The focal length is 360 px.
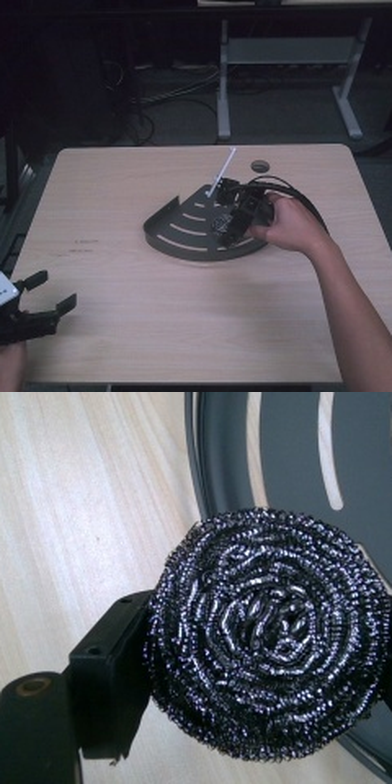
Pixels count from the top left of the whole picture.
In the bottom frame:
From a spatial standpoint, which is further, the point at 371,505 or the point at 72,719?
the point at 371,505

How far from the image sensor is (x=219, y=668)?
79 mm

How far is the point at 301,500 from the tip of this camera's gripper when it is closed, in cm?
10.7

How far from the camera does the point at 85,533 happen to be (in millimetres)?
213

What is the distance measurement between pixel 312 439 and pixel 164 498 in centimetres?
9.0

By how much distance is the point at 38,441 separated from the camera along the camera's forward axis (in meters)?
0.218

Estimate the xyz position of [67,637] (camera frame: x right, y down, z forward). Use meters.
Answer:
(-0.074, 0.029, 0.213)

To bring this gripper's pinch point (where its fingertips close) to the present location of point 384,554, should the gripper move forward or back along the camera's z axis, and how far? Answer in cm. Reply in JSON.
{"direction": "forward", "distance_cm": 7.5}

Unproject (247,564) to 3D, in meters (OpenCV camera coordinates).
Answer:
(0.012, -0.005, 0.079)

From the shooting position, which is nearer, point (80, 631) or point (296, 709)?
point (296, 709)

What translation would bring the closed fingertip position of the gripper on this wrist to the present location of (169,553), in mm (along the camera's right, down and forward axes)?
(-33, -26, 94)

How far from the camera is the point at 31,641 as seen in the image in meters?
0.216

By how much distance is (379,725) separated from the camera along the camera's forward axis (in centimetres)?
18.3

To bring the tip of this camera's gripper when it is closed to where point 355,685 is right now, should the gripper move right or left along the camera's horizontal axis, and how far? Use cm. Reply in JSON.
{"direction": "right", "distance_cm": 1.7}

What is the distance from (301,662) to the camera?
0.077 m

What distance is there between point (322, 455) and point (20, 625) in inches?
7.86

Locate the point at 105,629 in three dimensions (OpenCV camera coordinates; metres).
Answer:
(-0.020, 0.009, 0.080)

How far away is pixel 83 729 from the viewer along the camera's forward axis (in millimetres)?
72

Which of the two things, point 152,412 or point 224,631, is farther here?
point 152,412

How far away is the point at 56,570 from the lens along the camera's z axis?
21.5 cm

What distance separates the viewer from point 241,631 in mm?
78

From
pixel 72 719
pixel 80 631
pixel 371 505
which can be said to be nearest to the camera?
pixel 72 719

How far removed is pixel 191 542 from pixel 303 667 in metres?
0.038

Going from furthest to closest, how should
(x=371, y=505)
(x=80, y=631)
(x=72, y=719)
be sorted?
1. (x=80, y=631)
2. (x=371, y=505)
3. (x=72, y=719)

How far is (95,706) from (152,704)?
14.3 centimetres

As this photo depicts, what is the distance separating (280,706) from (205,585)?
0.032 m

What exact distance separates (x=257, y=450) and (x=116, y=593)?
11.4 cm
